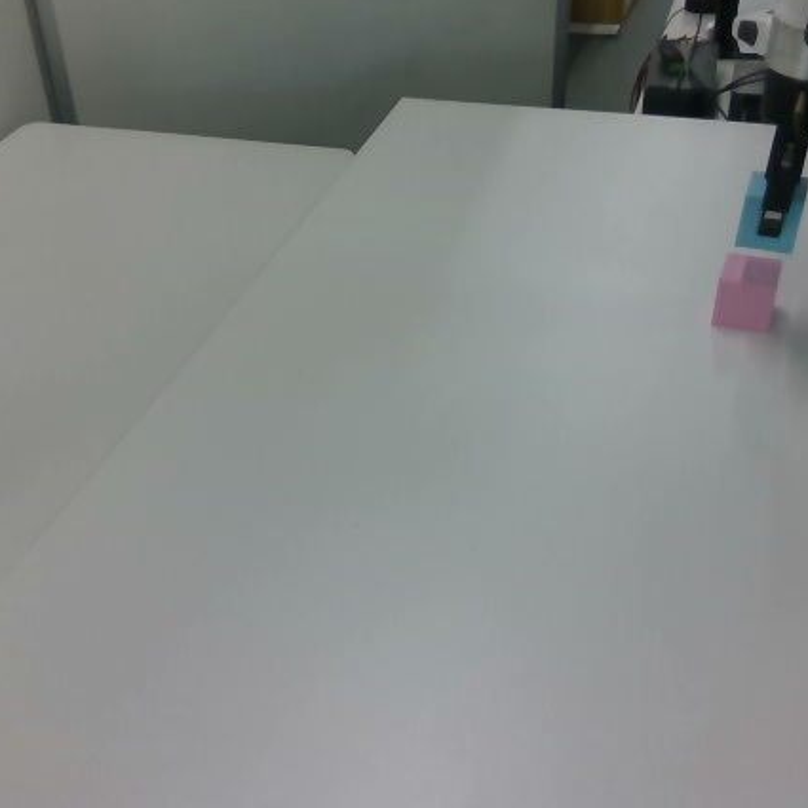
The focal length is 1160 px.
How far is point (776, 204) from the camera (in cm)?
118.6
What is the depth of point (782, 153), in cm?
116.7
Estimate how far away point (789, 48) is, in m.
1.102
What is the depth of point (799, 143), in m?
1.158
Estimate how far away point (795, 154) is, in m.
1.161
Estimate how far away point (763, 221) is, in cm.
122.7
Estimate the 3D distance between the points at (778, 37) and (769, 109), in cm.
7.6
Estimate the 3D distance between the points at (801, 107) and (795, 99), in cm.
1.0
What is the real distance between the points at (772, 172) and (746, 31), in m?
0.146
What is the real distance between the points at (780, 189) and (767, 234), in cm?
7.3
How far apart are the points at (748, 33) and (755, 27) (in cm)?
1.5
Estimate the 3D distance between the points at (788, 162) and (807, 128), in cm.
3.7
